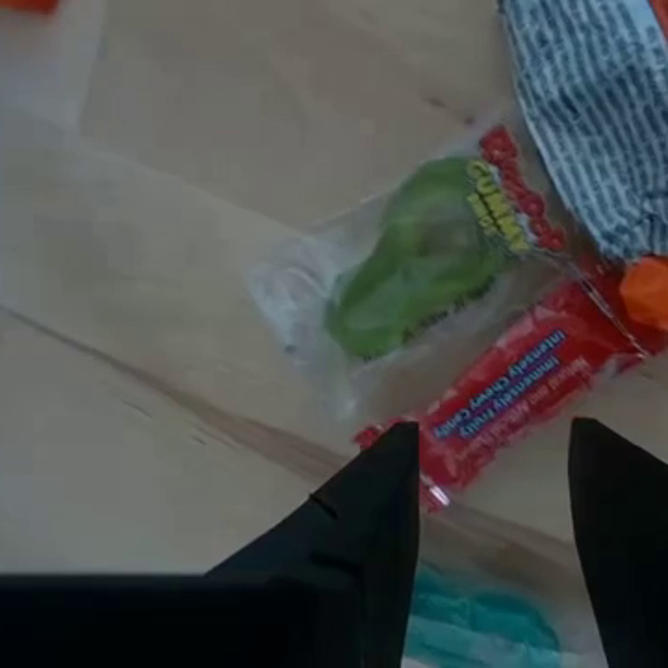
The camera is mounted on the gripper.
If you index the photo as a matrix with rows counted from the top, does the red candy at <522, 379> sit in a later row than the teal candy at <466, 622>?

no

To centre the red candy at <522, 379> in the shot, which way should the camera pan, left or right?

right

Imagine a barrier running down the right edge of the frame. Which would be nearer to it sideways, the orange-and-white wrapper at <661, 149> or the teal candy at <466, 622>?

the orange-and-white wrapper

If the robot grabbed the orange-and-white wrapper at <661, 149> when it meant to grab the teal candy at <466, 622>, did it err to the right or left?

right

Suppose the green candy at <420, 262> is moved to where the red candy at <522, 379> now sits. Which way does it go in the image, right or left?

right

